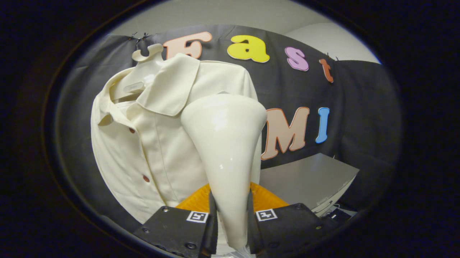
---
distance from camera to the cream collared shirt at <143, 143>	137 mm.
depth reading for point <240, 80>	167 mm.
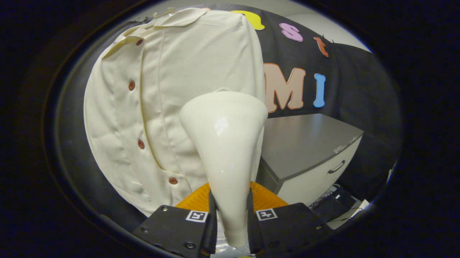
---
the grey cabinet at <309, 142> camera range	265 mm.
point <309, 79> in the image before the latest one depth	564 mm.
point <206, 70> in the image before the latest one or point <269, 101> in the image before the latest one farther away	Point <269, 101> in the image before the latest one.
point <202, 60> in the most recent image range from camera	120 mm.
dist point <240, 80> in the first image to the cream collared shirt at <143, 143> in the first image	185 mm.
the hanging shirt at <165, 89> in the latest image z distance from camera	124 mm.
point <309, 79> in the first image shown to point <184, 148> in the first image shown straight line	824 mm.
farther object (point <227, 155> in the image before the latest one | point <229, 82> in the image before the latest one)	Point <229, 82> in the image before the latest one.
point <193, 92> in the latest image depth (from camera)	133 mm.
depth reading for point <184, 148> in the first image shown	151 mm.
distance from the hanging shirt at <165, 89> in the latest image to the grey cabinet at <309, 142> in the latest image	336 mm.
